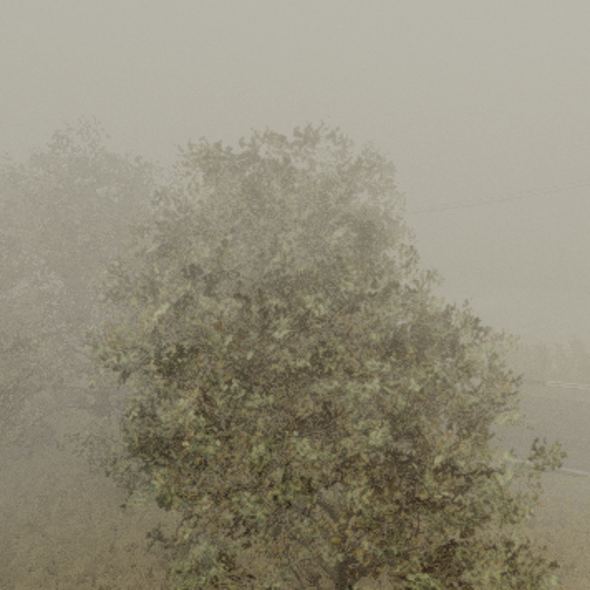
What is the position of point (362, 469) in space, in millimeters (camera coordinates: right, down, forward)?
(1387, 3390, 10733)

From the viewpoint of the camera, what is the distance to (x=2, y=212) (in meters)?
26.3

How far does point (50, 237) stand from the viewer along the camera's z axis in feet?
79.7

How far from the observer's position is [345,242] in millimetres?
13541

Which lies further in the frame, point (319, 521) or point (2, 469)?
point (2, 469)

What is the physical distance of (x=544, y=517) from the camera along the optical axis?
20.6 meters

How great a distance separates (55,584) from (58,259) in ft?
43.2

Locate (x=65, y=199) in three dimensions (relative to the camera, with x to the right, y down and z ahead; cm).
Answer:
(-1040, -453, 2539)

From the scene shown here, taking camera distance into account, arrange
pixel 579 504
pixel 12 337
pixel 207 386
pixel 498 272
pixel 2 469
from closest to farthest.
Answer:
pixel 207 386
pixel 579 504
pixel 12 337
pixel 2 469
pixel 498 272

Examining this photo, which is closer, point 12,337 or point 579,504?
point 579,504

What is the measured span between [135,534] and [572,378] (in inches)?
992

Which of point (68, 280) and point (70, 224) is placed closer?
point (70, 224)

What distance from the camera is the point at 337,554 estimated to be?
13276 mm

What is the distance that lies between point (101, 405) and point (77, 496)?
4.52m

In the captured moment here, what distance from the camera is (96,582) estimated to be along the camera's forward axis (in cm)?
2156

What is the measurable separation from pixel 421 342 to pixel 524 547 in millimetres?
4481

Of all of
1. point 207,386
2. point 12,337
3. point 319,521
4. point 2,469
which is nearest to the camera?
point 207,386

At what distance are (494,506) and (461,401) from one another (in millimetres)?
2193

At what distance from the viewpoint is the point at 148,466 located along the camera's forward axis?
1191cm

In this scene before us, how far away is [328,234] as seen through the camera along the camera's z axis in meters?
14.4

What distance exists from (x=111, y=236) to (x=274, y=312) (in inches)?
605

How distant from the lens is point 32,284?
26.9 metres
